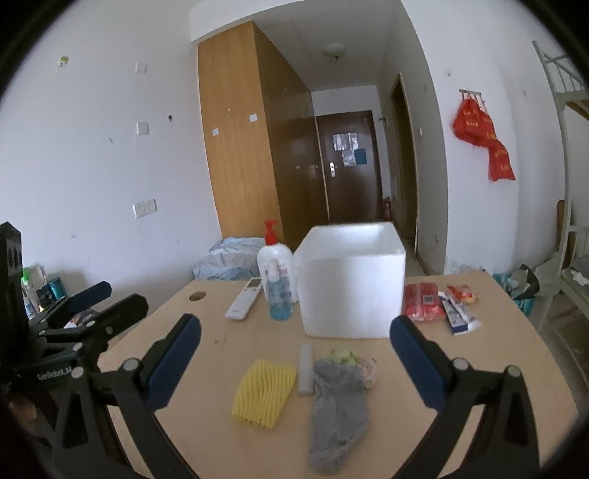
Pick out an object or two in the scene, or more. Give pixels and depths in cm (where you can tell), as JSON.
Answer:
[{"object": "blue spray bottle", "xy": [280, 294], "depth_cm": 45.2}, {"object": "white foam box", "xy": [350, 280], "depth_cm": 33.1}, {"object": "small white strip", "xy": [304, 370], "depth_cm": 31.5}, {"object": "yellow foam net", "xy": [264, 394]}, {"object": "wooden table", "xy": [491, 347]}, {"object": "white remote", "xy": [244, 298], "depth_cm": 53.6}]

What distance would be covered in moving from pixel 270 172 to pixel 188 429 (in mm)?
1667

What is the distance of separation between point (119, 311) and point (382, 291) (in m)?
0.327

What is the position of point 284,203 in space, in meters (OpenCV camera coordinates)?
(-0.092, -0.388, 1.857)

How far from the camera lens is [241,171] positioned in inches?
67.20

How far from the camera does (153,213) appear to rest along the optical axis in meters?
1.226

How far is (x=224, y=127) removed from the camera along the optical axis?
159.6 cm

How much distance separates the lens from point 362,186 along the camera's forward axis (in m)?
3.815

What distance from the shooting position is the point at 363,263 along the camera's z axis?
1.033ft

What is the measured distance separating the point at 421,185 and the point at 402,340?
221.9 centimetres

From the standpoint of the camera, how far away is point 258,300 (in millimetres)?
553

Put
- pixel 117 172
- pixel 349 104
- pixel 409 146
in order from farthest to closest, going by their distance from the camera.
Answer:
pixel 349 104, pixel 409 146, pixel 117 172

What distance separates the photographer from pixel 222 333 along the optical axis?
1.452 feet

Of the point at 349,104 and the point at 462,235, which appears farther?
the point at 349,104

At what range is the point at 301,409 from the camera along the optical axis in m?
0.254

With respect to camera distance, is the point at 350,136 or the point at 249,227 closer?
the point at 249,227

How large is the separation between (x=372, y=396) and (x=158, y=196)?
152.6cm

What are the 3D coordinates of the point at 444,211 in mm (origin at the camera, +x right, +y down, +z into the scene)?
(1091, -286, 1367)
